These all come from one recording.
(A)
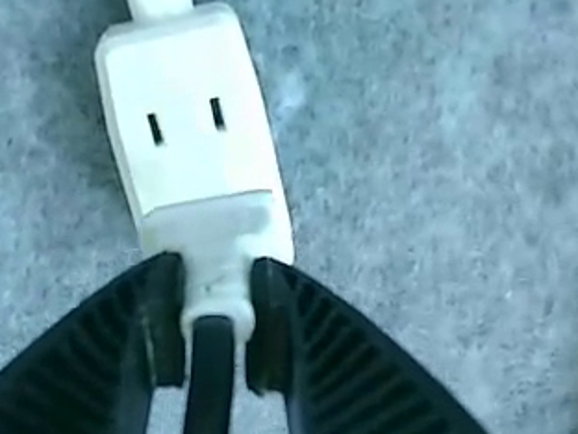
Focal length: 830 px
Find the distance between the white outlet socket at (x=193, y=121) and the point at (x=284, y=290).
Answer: roughly 4.5 centimeters
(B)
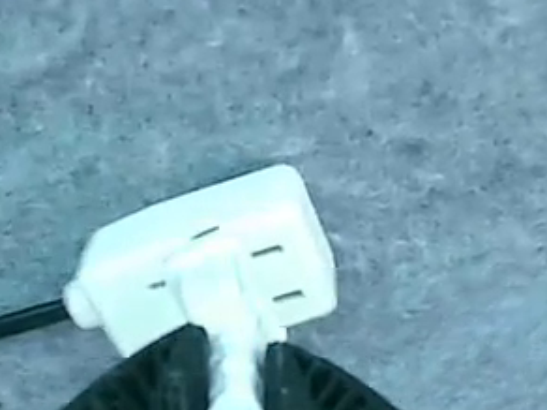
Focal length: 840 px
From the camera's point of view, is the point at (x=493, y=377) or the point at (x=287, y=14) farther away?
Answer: the point at (x=493, y=377)
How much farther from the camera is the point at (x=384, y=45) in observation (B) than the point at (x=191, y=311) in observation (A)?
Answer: 5.3 centimeters
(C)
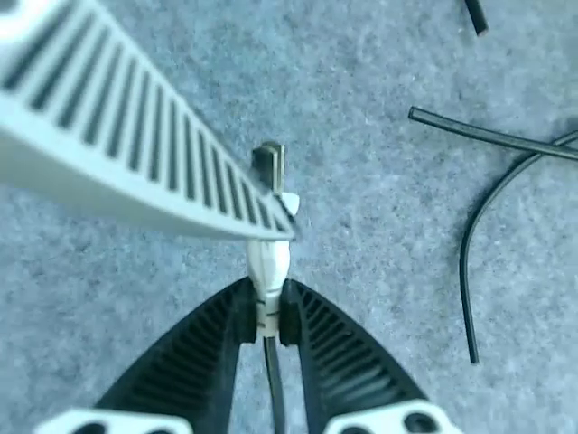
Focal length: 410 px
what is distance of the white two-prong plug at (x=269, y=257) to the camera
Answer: roughly 11.6 centimeters
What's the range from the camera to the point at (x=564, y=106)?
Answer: roughly 18.8 centimeters
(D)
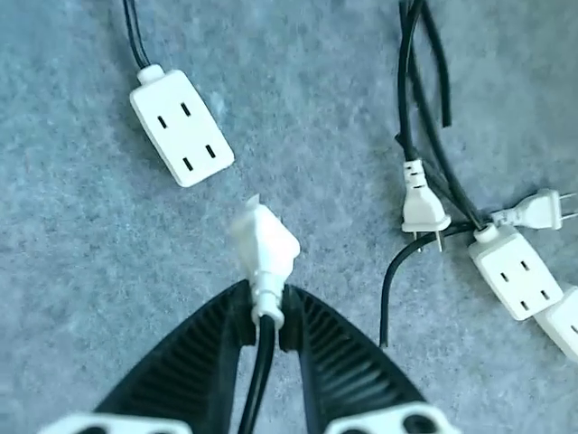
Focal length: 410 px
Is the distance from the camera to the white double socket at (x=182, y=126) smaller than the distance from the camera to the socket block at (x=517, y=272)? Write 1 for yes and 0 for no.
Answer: 1
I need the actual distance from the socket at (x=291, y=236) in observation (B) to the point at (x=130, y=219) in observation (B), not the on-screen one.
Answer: roughly 3.9 centimeters
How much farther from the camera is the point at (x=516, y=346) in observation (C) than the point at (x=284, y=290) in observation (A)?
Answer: 6.1 centimeters
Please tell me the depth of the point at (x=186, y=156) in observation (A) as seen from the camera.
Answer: roughly 15.7 centimeters
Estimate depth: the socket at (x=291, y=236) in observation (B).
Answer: roughly 16.5 centimeters
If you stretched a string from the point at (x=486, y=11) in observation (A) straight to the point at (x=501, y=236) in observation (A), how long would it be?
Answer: roughly 5.2 centimeters
